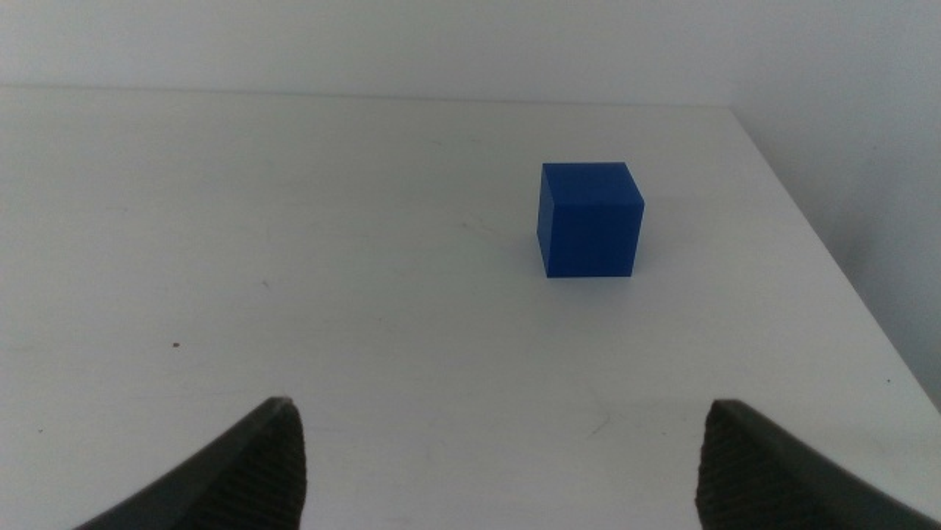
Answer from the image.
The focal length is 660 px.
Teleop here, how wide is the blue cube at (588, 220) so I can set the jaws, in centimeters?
6.1 cm

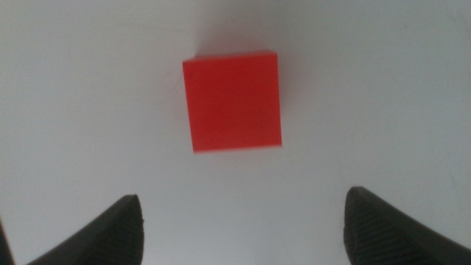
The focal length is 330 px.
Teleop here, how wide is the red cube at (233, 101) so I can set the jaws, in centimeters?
4.8 cm

